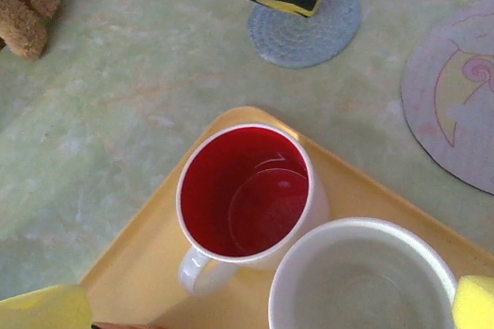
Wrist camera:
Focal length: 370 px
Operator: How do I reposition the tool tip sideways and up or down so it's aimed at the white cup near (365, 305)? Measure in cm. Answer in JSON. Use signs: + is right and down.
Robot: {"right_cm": 6.4, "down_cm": 11.7}
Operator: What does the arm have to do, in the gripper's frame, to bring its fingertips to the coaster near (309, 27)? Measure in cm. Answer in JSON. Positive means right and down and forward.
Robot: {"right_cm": 4.0, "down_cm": -3.6, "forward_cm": 29.5}
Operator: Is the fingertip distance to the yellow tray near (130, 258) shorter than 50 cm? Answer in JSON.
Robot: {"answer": true}
